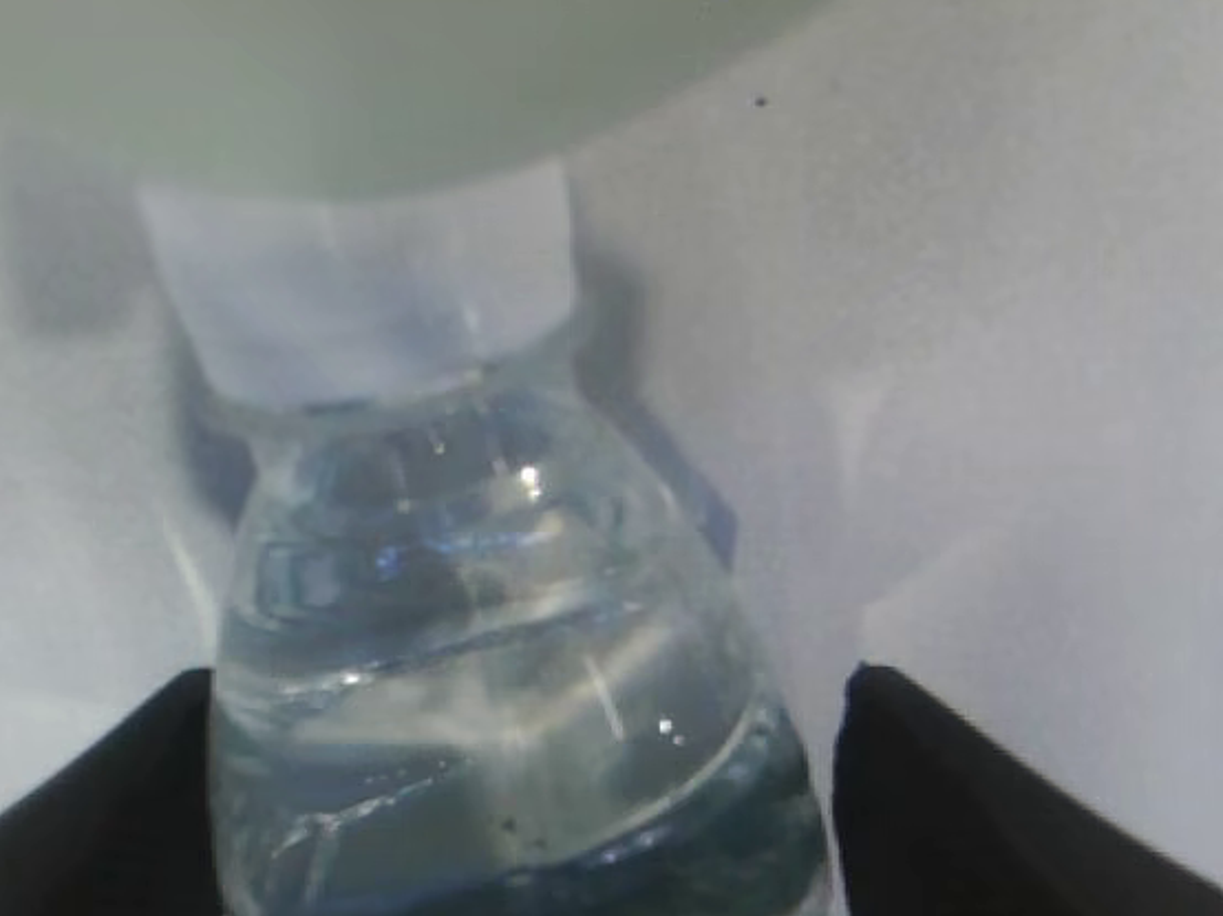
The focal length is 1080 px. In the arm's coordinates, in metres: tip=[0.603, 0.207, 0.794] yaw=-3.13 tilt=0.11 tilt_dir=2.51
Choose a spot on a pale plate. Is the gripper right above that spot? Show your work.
Pale plate: pixel (360, 58)
Where the gripper would land: (524, 645)
Offset right in the picture ≈ -0.017 m
Offset up in the picture ≈ 0.069 m
Picture right, in the arm's axes = (cos(yaw), sin(yaw)) = (cos(-3.13), sin(-3.13)) = (-1.000, -0.012)
Picture up, in the arm's axes = (-sin(yaw), cos(yaw)) = (0.012, -1.000)
Move = offset right × picture right + offset up × picture up = -0.017 × (-1.000, -0.012) + 0.069 × (0.012, -1.000) = (0.018, -0.069) m
Goal = tip + move = (0.603, 0.207) + (0.018, -0.069) = (0.621, 0.138) m
Length of the move = √(0.018² + (-0.069)²) = 0.071 m
Lined up (within 0.02 m)? 0.071 ≥ 0.02, so no
